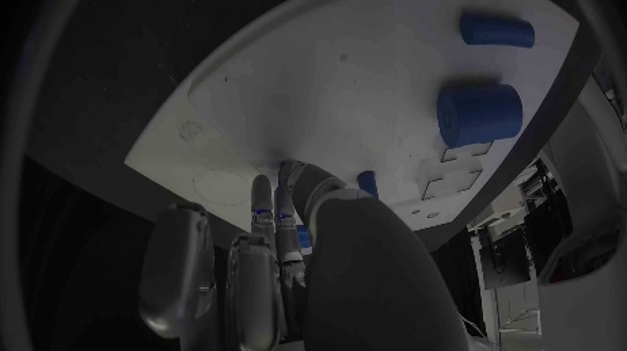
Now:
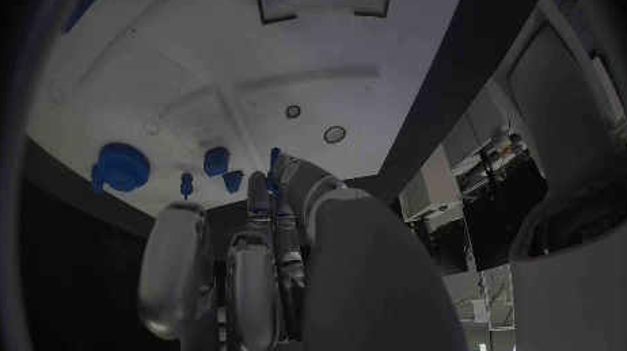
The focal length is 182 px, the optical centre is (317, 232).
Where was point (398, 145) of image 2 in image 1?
[466, 207]
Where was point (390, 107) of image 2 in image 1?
[463, 196]
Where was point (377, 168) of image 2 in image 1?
[452, 218]
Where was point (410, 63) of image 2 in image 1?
[477, 181]
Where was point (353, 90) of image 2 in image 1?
[446, 198]
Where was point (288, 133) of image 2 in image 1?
[409, 216]
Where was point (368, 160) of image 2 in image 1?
[447, 216]
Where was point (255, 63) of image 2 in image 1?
[405, 196]
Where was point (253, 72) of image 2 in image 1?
[402, 198]
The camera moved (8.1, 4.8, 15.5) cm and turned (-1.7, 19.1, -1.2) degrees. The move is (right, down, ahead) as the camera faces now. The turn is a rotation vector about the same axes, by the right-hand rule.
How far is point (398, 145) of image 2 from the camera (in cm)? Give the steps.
Match in image 1: (466, 207)
Lens distortion: too large to triangulate
Depth ≈ 22.2 cm
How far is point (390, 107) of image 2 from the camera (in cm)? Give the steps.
Match in image 1: (463, 196)
Lens distortion: too large to triangulate
Depth ≈ 15.9 cm
